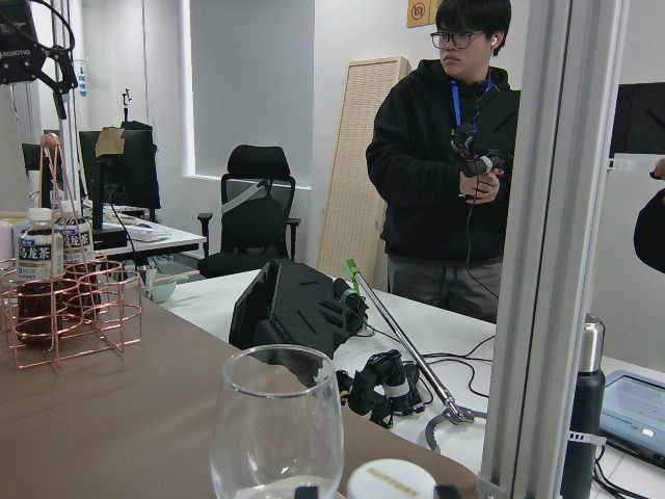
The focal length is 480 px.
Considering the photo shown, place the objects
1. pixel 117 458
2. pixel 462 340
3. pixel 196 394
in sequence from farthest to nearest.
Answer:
pixel 462 340, pixel 196 394, pixel 117 458

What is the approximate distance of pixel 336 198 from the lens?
9.257 ft

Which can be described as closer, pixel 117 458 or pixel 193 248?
pixel 117 458

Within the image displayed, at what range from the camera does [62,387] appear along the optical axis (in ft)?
2.079

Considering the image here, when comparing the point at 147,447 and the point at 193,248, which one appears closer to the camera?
the point at 147,447

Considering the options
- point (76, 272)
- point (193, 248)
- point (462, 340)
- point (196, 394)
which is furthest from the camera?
point (193, 248)

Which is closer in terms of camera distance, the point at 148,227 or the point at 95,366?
the point at 95,366

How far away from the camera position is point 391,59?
2572 millimetres

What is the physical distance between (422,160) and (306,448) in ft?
3.766

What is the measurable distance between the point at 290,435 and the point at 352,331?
0.841m

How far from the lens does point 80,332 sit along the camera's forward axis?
2.672 ft

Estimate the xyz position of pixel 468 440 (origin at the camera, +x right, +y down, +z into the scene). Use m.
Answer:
(0.200, 0.287, 0.716)

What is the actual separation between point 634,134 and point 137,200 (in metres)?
1.786

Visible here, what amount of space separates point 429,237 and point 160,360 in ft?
2.902

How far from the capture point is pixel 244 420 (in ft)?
0.810

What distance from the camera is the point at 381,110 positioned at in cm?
141.1

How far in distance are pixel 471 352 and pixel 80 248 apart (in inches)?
31.19

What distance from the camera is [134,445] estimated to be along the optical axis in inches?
20.33

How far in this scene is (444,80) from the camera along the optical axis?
1333 mm

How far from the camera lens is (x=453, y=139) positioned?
1131 mm

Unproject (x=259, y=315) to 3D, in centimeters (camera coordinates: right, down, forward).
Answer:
(-14.0, 12.7, 90.4)

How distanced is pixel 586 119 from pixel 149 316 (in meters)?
0.795

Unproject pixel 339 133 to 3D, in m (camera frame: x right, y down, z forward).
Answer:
(0.032, -0.667, 2.801)
